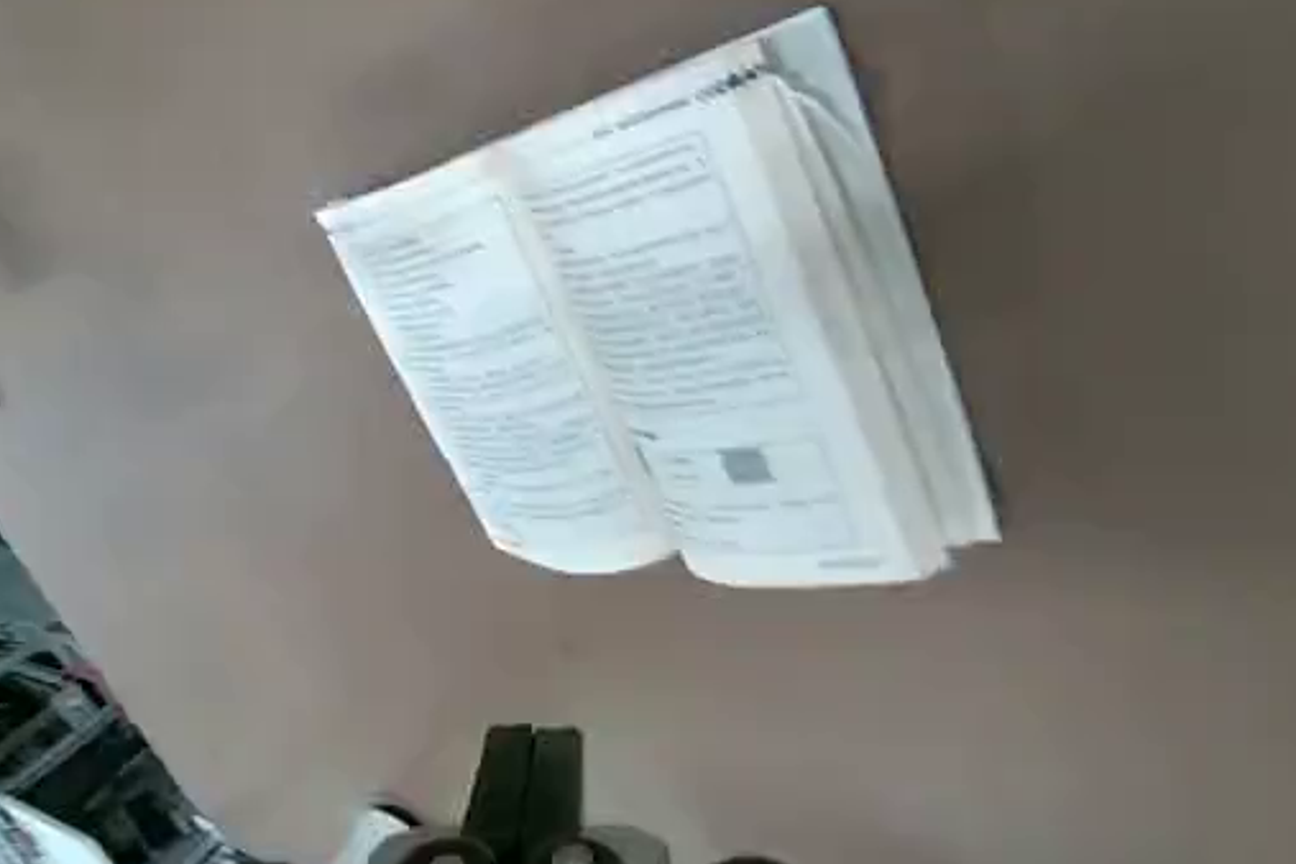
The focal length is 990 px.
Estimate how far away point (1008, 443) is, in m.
0.415
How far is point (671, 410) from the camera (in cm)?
46.6
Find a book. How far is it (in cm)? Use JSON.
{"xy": [653, 320], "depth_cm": 44.3}
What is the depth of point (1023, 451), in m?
0.412
